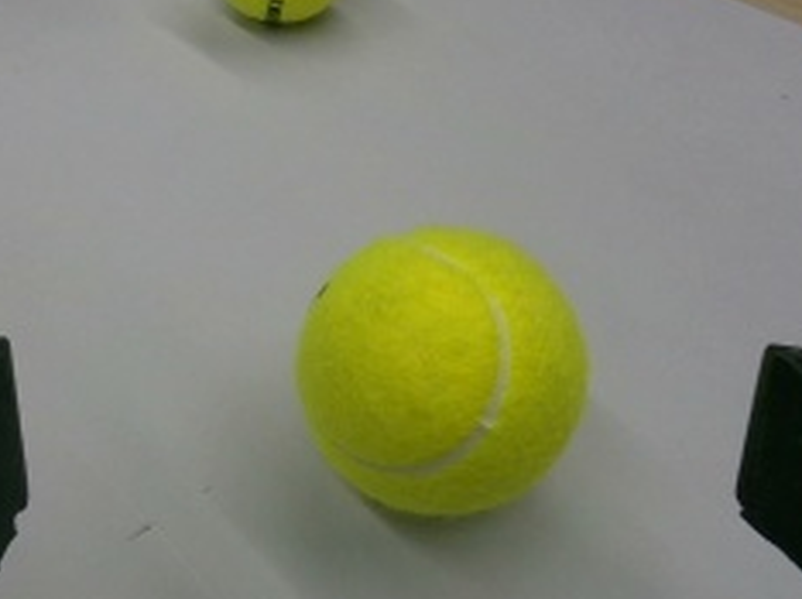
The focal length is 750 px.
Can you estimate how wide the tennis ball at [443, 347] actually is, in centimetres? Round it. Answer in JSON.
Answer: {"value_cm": 6}
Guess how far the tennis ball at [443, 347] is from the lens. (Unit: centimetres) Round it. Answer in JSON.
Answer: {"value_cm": 14}
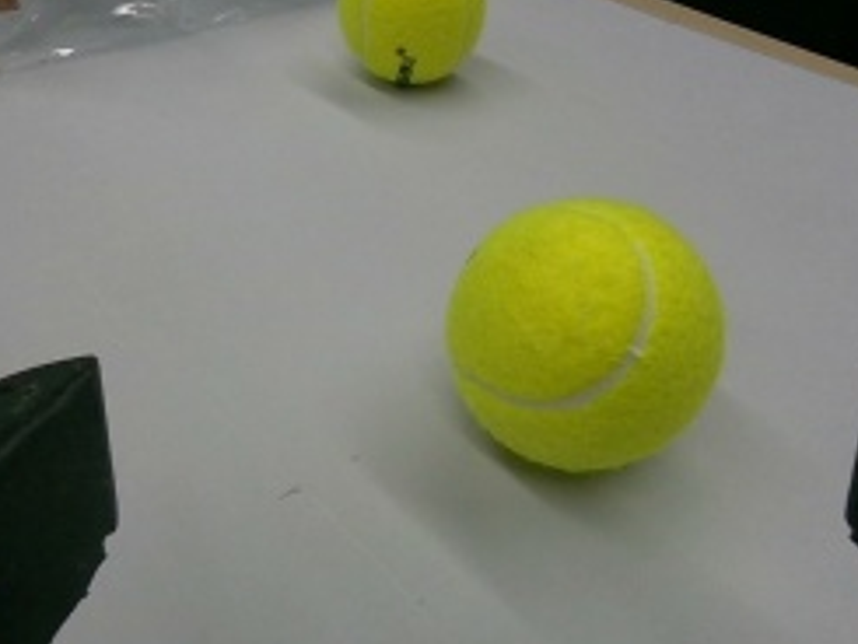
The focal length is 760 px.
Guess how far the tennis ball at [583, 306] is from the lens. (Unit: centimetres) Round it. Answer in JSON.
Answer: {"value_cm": 16}
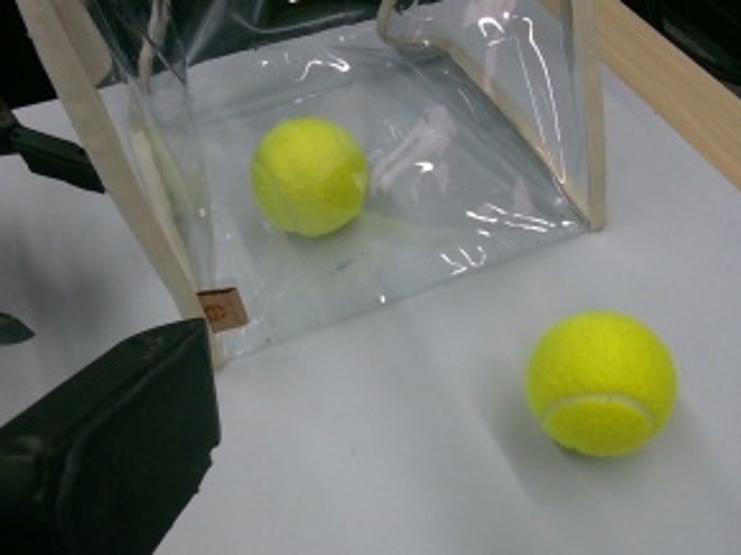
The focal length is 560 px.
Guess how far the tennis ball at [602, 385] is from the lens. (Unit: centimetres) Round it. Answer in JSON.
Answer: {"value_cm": 23}
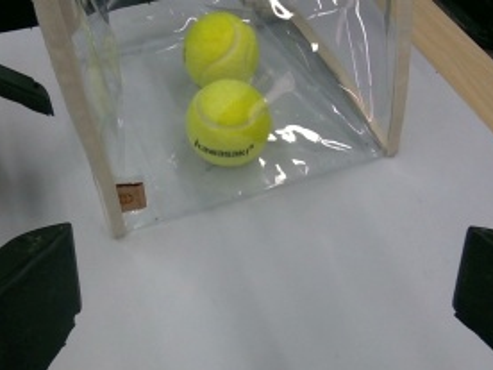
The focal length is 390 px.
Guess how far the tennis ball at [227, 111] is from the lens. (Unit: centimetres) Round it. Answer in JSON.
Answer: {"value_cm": 28}
